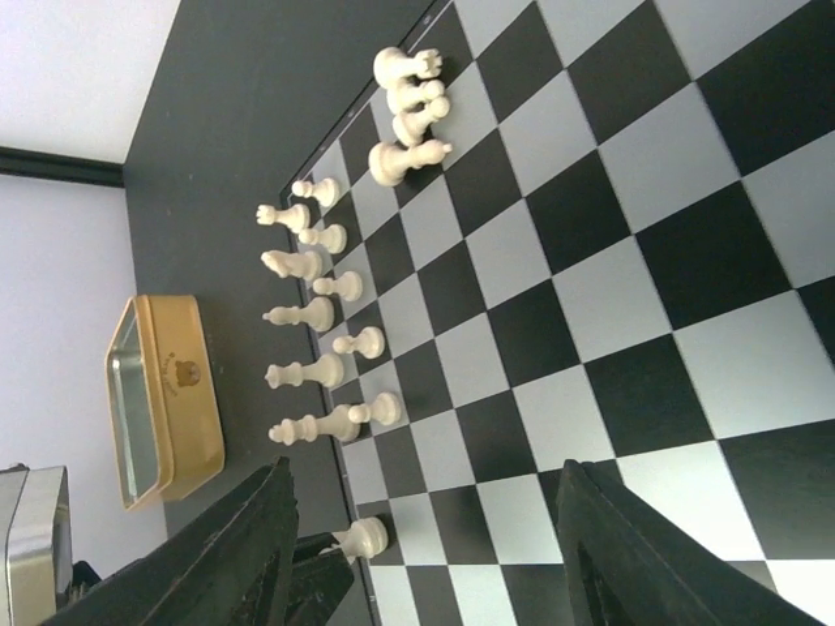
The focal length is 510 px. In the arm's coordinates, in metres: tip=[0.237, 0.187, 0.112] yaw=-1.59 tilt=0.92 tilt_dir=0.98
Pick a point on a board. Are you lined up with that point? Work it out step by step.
Board: at (602, 287)
Spot straight below the gripper: (645, 421)
Error right in the image ≈ -0.014 m
Error up in the image ≈ 0.041 m
Image right, in the arm's axes = (cos(yaw), sin(yaw)) = (cos(-1.59), sin(-1.59)) = (-0.019, -1.000)
Image up, in the arm's axes = (-sin(yaw), cos(yaw)) = (1.000, -0.019)
Move = error right × image right + error up × image up = -0.014 × (-0.019, -1.000) + 0.041 × (1.000, -0.019) = (0.041, 0.013) m
Goal = tip + move = (0.237, 0.187) + (0.041, 0.013) = (0.278, 0.200) m
Distance to move = √(0.041² + 0.013²) = 0.043 m
Lined up (within 0.02 m)? 0.043 ≥ 0.02, so no
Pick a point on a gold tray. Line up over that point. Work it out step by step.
Gold tray: at (163, 404)
Spot straight below the gripper: (645, 421)
Error right in the image ≈ -0.414 m
Error up in the image ≈ -0.047 m (as if seen from straight overhead; perspective puts the point's pixel above the landing spot)
Image right, in the arm's axes = (cos(yaw), sin(yaw)) = (cos(-1.59), sin(-1.59)) = (-0.019, -1.000)
Image up, in the arm's axes = (-sin(yaw), cos(yaw)) = (1.000, -0.019)
Move = error right × image right + error up × image up = -0.414 × (-0.019, -1.000) + (-0.047) × (1.000, -0.019) = (-0.039, 0.415) m
Goal = tip + move = (0.237, 0.187) + (-0.039, 0.415) = (0.198, 0.602) m
Distance to move = √((-0.039)² + 0.415²) = 0.417 m
Lined up before moving (within 0.02 m)? 0.417 ≥ 0.02, so no
